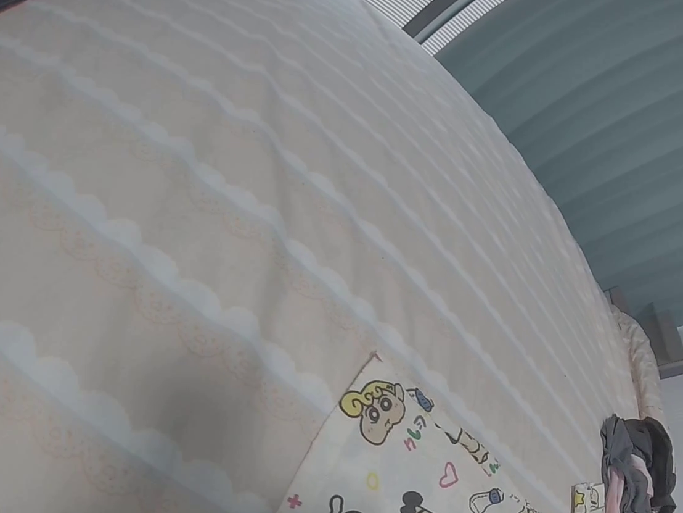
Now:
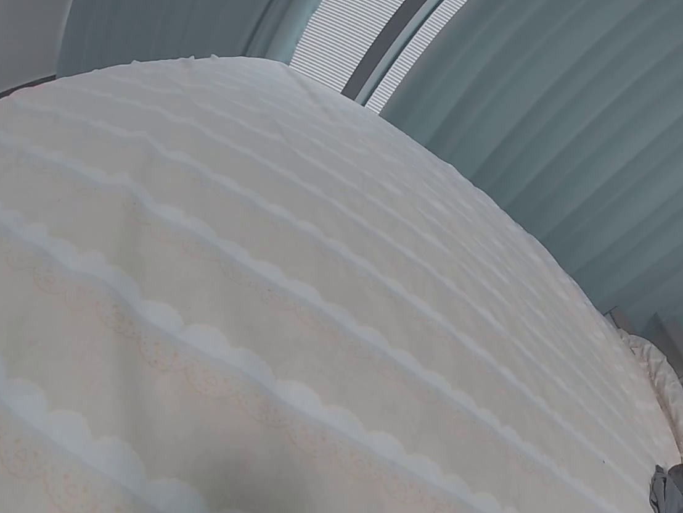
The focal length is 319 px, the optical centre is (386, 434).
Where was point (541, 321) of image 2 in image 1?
[538, 261]
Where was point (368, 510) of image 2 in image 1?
[403, 306]
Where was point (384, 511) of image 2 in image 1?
[412, 311]
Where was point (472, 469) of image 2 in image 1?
[467, 319]
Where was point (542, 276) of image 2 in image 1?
[549, 232]
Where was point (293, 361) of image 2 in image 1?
[369, 213]
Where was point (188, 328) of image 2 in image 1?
[311, 174]
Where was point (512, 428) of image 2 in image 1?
[498, 312]
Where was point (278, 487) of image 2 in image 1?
[357, 271]
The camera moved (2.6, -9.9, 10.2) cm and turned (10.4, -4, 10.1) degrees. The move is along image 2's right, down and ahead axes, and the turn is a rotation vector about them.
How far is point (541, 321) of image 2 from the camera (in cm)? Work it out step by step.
Match in image 1: (538, 261)
Lens distortion: too large to triangulate
Estimated depth ≈ 46.9 cm
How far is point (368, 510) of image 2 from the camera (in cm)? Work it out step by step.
Match in image 1: (403, 306)
Lens distortion: small
Without the rotation = (403, 306) rotated by (-10.4, 4, -10.1) degrees = (407, 366)
Disparity in y = 366 - 510 = -144 px
Pixels from centre = 366 - 434 = -68 px
Depth = (focal length · move down - pixels from centre · move ahead) / disparity = (319 · (-9.9) - (-68) · 10.2) / (-144) = (-3158.1 - (-693.6)) / (-144) = -2464.5 / (-144) = 17.1 cm
